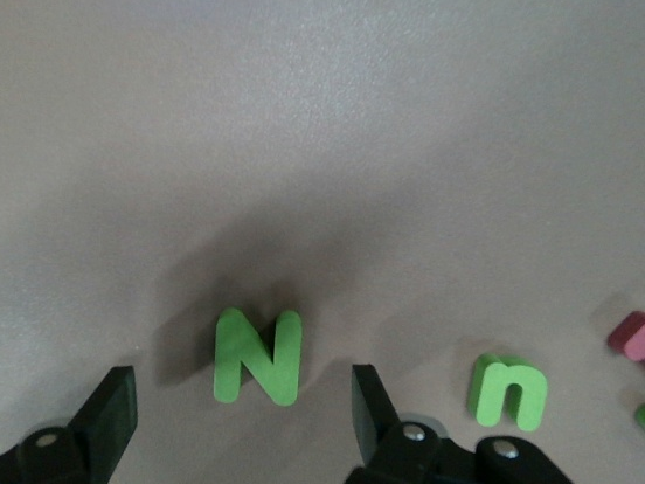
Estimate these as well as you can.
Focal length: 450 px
Operator: What's the straight-line gap from fingertip to the green letter at (241, 347)? (in meters)
Robot: 0.017 meters
